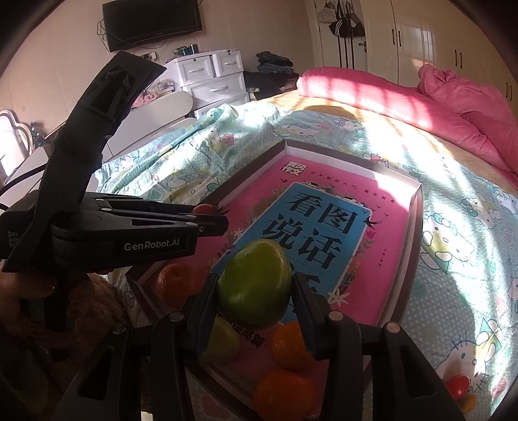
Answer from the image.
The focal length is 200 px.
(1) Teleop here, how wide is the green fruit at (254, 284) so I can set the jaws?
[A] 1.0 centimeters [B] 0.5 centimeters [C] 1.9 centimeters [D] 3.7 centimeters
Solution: D
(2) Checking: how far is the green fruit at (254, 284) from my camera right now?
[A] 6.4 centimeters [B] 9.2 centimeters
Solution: B
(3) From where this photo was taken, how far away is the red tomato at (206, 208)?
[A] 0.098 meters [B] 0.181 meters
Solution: B
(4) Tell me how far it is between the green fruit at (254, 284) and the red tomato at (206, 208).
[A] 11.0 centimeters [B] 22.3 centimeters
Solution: A
